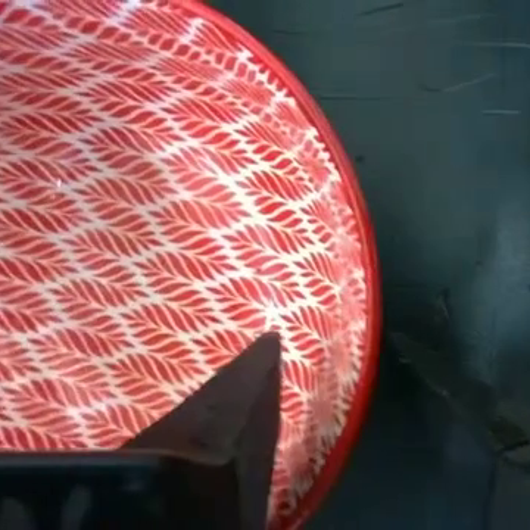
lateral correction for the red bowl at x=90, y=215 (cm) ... 6.2 left
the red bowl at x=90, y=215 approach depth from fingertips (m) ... 0.025
